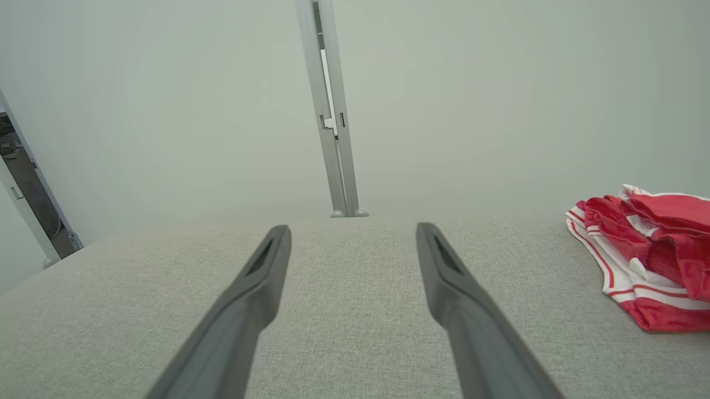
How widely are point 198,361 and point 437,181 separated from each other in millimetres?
784

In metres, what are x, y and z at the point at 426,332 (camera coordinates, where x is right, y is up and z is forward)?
(0.062, -0.117, 0.272)

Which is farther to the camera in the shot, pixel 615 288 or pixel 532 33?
pixel 532 33

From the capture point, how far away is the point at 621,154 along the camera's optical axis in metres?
0.71

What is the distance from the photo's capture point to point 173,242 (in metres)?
0.53

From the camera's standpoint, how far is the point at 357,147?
80.4 cm

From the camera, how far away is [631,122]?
0.68 meters

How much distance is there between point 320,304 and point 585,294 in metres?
0.25

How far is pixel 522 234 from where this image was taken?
0.41m

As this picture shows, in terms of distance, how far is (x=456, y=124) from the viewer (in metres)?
0.74

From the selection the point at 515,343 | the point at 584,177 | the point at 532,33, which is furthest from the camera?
the point at 584,177

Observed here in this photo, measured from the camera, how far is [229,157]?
0.87 meters

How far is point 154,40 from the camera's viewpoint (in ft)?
2.54

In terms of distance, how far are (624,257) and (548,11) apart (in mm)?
544

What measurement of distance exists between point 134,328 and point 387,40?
69.3 centimetres

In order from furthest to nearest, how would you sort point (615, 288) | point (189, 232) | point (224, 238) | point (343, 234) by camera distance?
point (189, 232) > point (224, 238) > point (343, 234) > point (615, 288)

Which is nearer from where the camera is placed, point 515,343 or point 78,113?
point 515,343

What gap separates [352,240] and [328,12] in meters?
0.54

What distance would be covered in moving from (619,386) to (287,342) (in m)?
0.26

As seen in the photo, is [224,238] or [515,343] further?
[224,238]

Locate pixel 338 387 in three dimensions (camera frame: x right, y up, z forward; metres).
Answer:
(-0.013, -0.146, 0.237)

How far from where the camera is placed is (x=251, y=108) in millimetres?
808

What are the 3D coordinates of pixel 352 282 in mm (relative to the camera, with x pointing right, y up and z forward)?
(-3, -93, 349)
